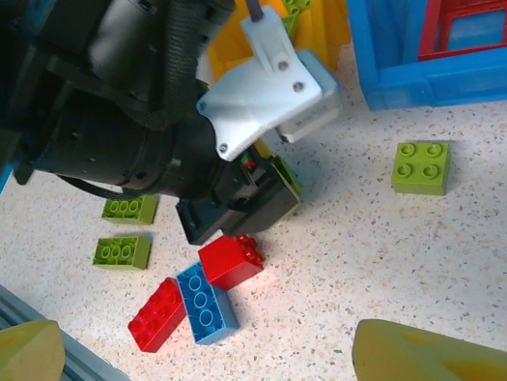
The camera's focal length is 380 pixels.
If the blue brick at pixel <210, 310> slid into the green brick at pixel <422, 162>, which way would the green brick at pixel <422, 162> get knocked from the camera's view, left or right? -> right
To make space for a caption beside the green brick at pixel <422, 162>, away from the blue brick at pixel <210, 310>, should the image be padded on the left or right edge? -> right
